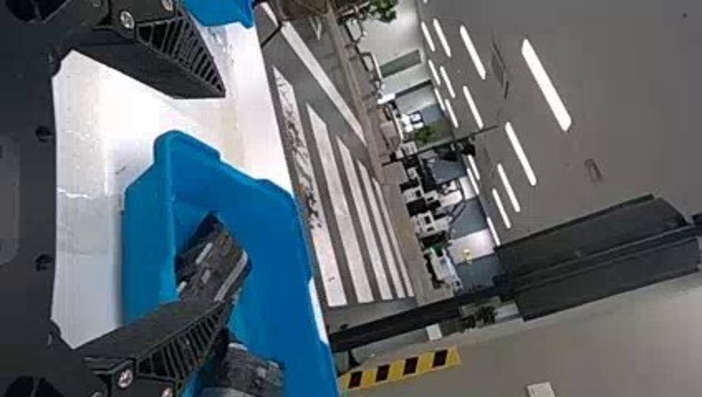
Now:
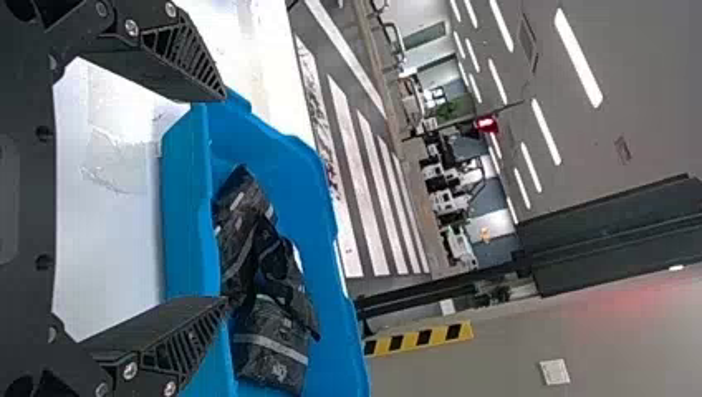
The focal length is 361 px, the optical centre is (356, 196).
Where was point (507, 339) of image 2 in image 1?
[493, 364]
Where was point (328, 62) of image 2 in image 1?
[307, 91]
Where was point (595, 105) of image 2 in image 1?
[564, 128]
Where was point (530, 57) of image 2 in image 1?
[502, 84]
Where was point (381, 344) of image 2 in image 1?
[367, 376]
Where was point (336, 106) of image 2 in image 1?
[316, 134]
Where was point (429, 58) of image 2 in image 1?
[406, 85]
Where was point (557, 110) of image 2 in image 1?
[529, 132]
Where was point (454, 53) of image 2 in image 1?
[430, 80]
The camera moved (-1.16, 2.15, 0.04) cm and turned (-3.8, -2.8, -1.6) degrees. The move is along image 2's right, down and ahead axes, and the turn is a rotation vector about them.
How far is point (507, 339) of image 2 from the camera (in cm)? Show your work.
Match in image 1: (493, 364)
Lens distortion: small
With the camera's turn undone = (493, 364) rotated by (3.8, 2.8, 1.6) degrees = (505, 343)
Parallax in y = 343 - 339 = 4 px, too small to triangulate
Estimated depth ≈ 210.9 cm
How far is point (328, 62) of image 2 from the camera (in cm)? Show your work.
Match in image 1: (307, 91)
Lens distortion: small
With the camera's turn undone = (307, 91) rotated by (3.8, 2.8, 1.6) degrees = (327, 64)
Parallax in y = 64 - 62 = 2 px, too small to triangulate
Estimated depth ≈ 427.6 cm
